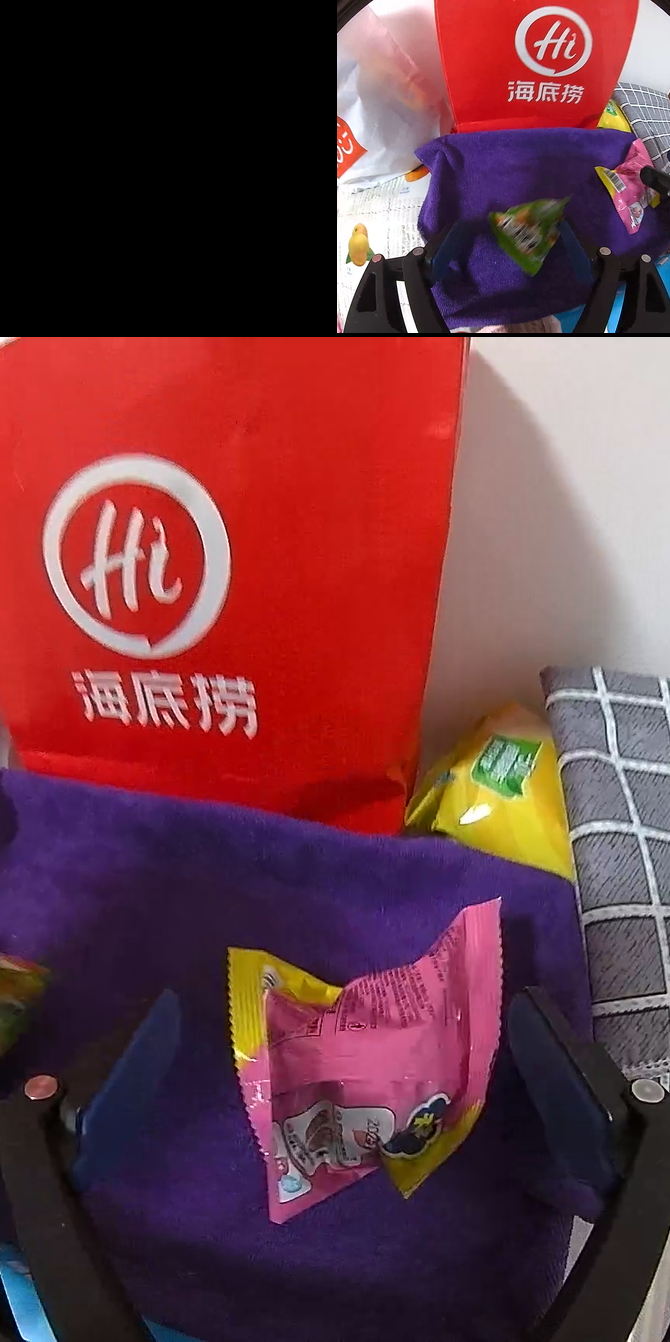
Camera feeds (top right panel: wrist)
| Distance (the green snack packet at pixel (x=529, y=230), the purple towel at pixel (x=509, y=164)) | 9.9 centimeters |
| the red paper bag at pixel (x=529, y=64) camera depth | 13.5 centimeters |
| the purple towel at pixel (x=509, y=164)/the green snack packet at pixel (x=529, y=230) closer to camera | the green snack packet |
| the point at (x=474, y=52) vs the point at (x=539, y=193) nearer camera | the point at (x=474, y=52) |
